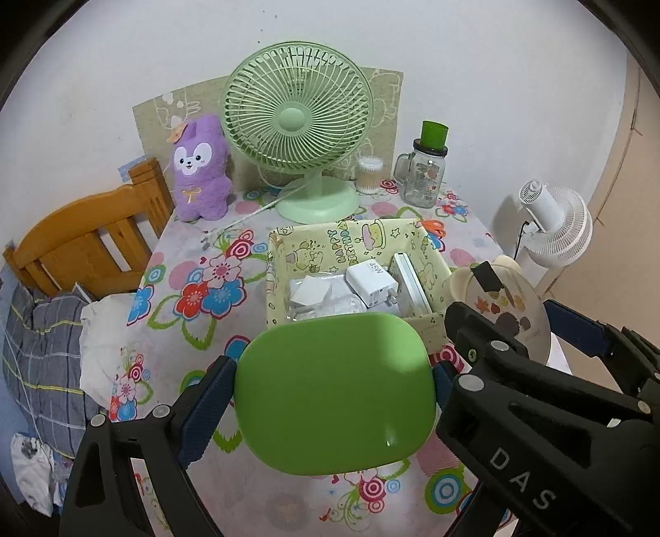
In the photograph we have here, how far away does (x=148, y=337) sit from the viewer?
0.30 metres

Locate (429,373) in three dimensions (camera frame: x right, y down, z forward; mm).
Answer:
(42, 37, 102)

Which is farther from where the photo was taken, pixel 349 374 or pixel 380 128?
pixel 380 128

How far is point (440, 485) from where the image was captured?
19.6 centimetres

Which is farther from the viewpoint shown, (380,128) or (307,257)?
(380,128)

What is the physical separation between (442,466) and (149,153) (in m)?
0.78

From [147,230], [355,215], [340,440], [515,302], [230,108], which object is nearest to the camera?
[340,440]

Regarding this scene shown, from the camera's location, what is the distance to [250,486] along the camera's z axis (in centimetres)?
19.9

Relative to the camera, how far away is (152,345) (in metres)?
0.30

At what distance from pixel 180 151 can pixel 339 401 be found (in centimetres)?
53.2

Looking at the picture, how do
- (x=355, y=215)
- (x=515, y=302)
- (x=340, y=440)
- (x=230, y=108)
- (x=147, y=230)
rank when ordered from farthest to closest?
(x=147, y=230), (x=355, y=215), (x=230, y=108), (x=515, y=302), (x=340, y=440)

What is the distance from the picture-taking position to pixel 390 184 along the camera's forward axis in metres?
0.57

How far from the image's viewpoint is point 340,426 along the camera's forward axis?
0.308 feet

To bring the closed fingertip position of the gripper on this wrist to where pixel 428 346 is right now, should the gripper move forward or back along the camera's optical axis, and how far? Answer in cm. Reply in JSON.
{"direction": "forward", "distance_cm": 13.8}

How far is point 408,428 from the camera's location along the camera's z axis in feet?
0.30

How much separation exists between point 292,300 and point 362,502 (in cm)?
25.2

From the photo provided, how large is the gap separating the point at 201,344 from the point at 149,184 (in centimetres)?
41.6

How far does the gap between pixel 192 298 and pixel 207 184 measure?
23.6cm

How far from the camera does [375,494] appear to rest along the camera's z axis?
0.20 metres

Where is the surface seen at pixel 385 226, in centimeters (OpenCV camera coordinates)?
(6.8, -8.1, 31.7)

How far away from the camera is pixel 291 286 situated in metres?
0.35

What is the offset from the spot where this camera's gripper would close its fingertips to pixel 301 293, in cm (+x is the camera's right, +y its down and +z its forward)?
(-3.9, -2.9, 18.9)

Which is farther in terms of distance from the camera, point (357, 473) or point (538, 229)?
point (538, 229)

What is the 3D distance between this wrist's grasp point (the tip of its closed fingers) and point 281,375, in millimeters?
36

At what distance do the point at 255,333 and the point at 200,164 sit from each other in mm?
348

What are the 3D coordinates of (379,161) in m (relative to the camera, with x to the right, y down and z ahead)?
(0.102, -0.278, 0.497)

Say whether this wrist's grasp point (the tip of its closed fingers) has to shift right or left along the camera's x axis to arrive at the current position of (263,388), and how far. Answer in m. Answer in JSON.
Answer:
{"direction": "left", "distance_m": 0.029}
